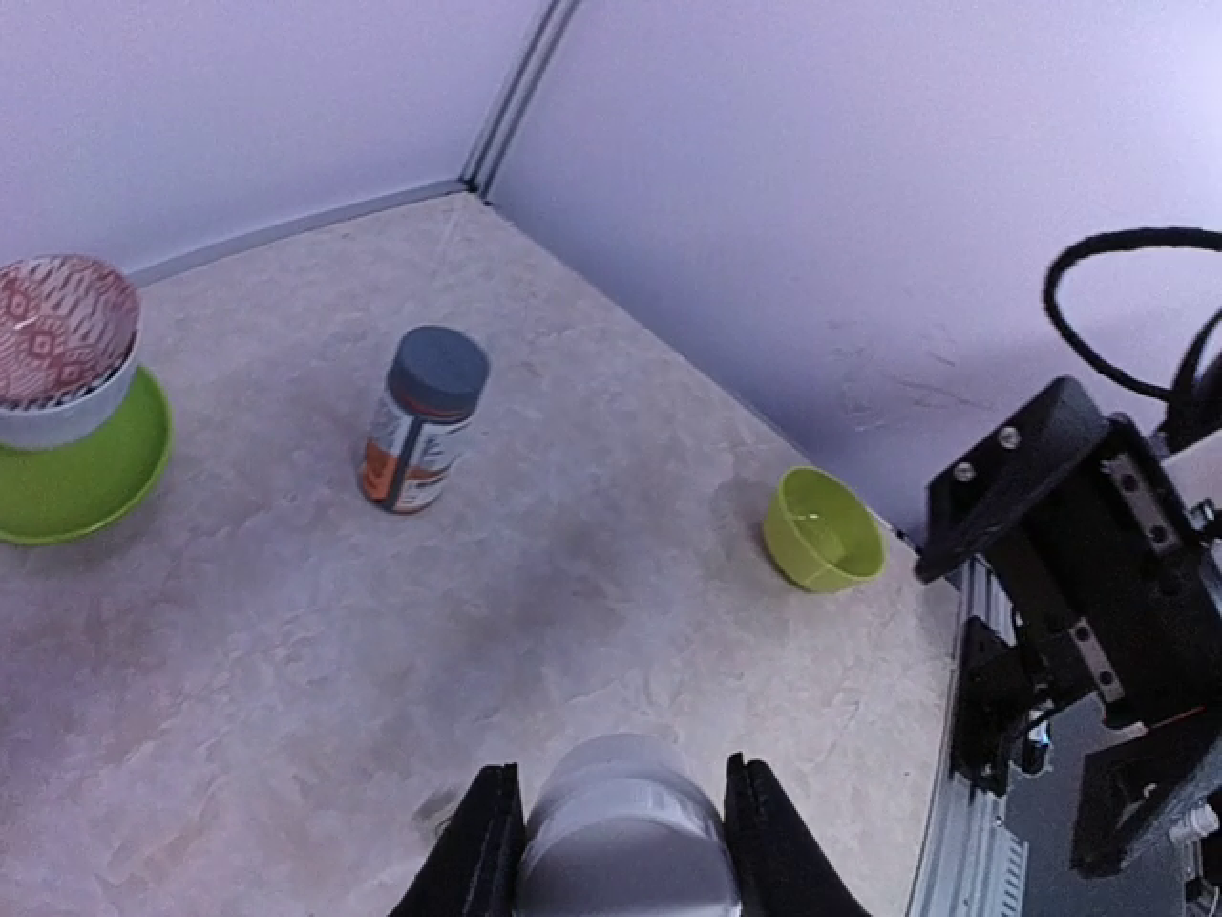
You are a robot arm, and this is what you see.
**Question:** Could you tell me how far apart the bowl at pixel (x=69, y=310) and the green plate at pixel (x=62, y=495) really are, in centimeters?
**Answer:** 11 cm

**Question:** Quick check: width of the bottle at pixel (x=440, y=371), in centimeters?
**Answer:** 5 cm

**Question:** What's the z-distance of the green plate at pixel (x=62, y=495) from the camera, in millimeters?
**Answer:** 282 mm

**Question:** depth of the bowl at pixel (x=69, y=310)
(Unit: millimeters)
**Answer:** 303 mm

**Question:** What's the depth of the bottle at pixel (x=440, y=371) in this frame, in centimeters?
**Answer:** 34 cm

